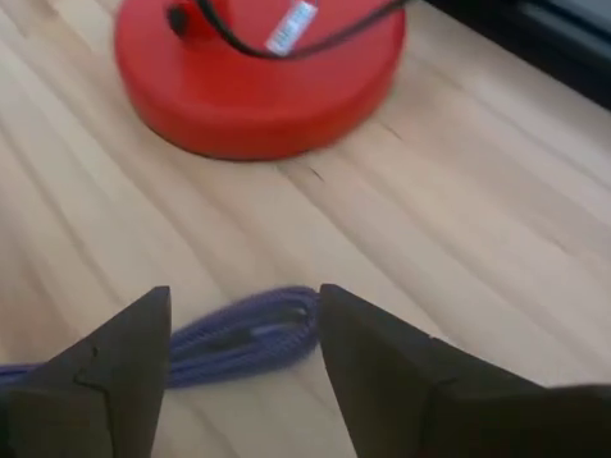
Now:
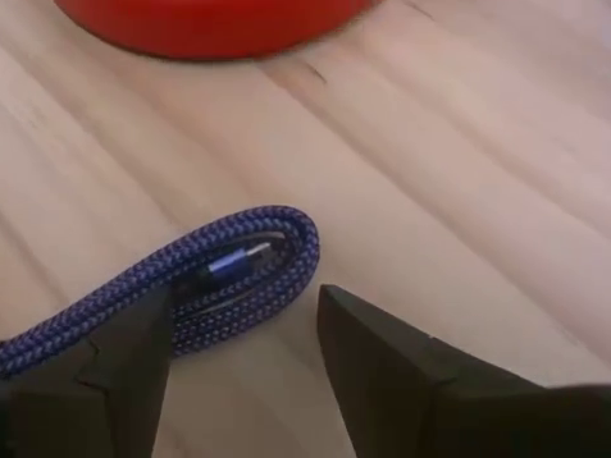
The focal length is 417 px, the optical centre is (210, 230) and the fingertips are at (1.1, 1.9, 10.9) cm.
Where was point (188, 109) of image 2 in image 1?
[226, 195]
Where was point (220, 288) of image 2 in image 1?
[255, 341]
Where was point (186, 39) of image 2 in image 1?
[226, 147]
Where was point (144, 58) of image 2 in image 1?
[194, 155]
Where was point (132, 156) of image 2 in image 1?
[186, 227]
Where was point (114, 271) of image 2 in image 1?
[181, 322]
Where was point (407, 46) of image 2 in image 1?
[382, 158]
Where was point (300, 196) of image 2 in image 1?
[306, 266]
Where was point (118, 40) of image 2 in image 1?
[176, 142]
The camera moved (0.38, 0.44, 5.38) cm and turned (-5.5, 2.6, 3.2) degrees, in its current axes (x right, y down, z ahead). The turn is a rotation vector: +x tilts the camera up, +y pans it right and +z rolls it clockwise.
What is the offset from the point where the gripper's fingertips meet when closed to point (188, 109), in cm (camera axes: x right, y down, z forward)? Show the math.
Match in image 1: (226, 195)
Lens distortion: small
Corrected for the turn = (226, 195) rotated by (5.5, -2.6, -3.2) degrees = (204, 154)
Parallax in y = 154 - 109 = 45 px
Pixels from centre = 154 - 230 = -76 px
Depth = (focal length * move down - pixels from centre * move ahead) / parallax = (417 * 0.44 - (-76) * 5.38) / 45 = (183.48 - (-408.88)) / 45 = 592.36 / 45 = 13.2 cm
Right of the camera = (x - centre x) * depth / focal length = (188 - 210) * 13.2 / 417 = -0.7 cm
Down from the camera = (y - centre y) * depth / focal length = (109 - 230) * 13.2 / 417 = -3.8 cm
Offset = (right, down, depth) - fingertips = (-0.7, -3.8, 13.2) - (1.1, 1.9, 10.9) = (-1.8, -5.7, 2.3) cm
Is that point where the fingertips would close? no
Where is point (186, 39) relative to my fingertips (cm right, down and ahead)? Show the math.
Match in image 1: (226, 147)
Lens distortion: small
Corrected for the turn = (226, 147) rotated by (5.5, -2.6, -3.2) degrees = (201, 104)
Parallax in y = 104 - 39 = 65 px
Pixels from centre = 104 - 230 = -126 px
Depth = (focal length * move down - pixels from centre * move ahead) / parallax = (417 * 0.44 - (-126) * 5.38) / 65 = (183.48 - (-677.88)) / 65 = 861.36 / 65 = 13.3 cm
Right of the camera = (x - centre x) * depth / focal length = (186 - 210) * 13.3 / 417 = -0.8 cm
Down from the camera = (y - centre y) * depth / focal length = (39 - 230) * 13.3 / 417 = -6.1 cm
Offset = (right, down, depth) - fingertips = (-0.8, -6.1, 13.3) - (1.1, 1.9, 10.9) = (-1.9, -8.0, 2.4) cm
Is that point where the fingertips would close? no
